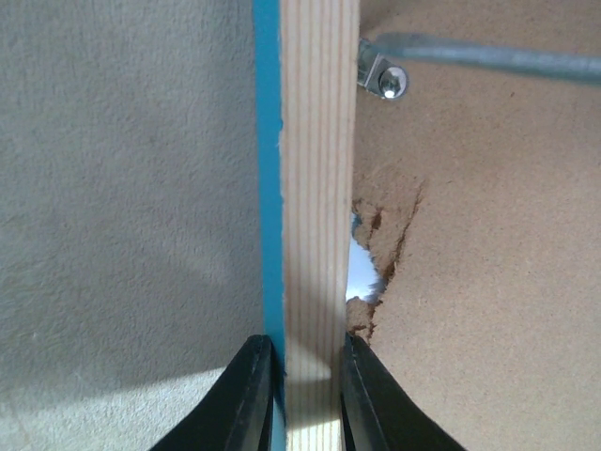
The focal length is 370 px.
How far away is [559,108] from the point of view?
3.86 inches

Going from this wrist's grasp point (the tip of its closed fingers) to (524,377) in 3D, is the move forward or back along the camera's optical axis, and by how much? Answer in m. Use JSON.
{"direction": "forward", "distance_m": 0.027}

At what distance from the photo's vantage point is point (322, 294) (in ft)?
0.246

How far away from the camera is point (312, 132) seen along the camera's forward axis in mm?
66

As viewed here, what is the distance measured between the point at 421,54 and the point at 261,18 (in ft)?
0.122

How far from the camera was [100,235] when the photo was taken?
0.078 metres

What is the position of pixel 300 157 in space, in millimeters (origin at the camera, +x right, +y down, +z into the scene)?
(0, -13, 66)

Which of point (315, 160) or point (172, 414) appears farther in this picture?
point (172, 414)

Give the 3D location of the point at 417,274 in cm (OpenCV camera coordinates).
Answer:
(3.1, 1.3, 9.9)

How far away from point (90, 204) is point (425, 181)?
77mm

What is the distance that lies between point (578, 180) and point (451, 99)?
0.053 m

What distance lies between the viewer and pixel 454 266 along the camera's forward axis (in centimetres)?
10.1

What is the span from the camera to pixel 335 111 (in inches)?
2.60

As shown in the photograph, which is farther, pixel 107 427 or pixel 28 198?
pixel 107 427

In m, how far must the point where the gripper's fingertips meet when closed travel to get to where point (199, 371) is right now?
0.028

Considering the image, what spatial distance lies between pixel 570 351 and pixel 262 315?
0.111 metres

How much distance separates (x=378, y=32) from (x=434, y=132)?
1.04 inches

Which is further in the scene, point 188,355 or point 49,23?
point 188,355

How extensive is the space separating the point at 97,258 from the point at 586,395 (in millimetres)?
173

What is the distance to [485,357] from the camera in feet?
0.376

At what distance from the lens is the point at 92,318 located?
8.3 cm

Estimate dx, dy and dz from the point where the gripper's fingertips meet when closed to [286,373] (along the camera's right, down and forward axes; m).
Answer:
(-0.004, -0.003, -0.018)

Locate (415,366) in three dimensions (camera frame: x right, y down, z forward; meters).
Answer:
(0.034, 0.041, 0.108)

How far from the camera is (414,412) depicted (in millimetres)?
57

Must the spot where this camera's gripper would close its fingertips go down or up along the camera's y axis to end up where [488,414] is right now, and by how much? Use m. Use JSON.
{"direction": "down", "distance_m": 0.030}
